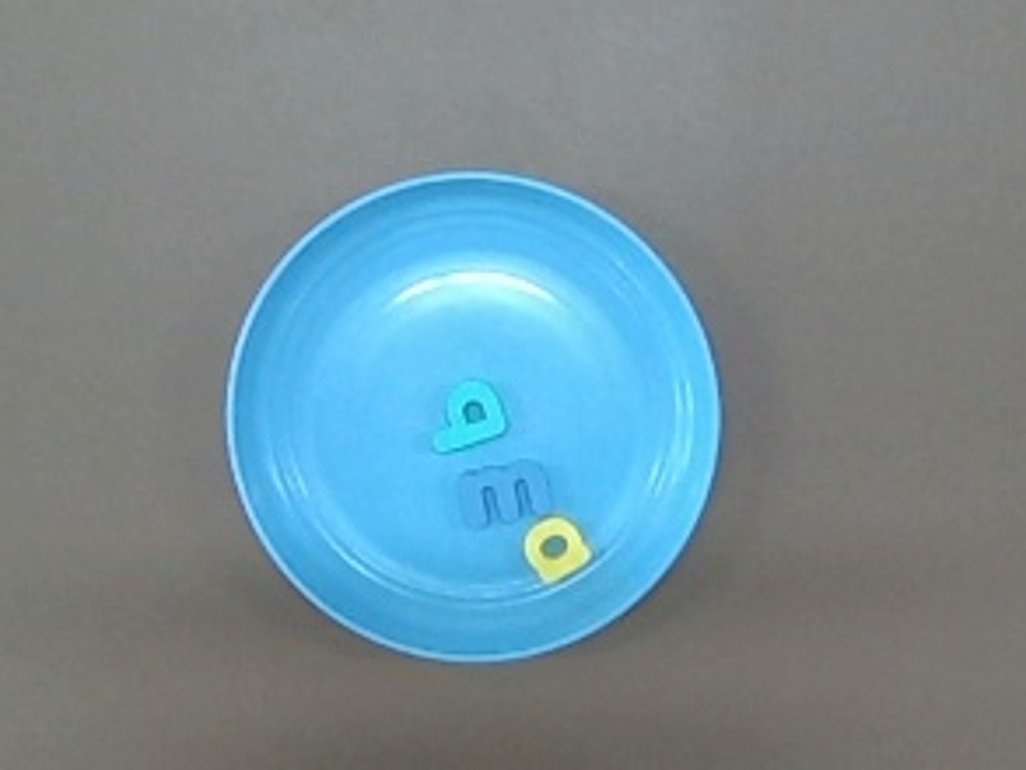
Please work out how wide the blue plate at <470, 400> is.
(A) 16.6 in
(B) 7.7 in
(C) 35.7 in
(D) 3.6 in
B
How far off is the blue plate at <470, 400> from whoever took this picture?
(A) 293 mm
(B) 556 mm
B
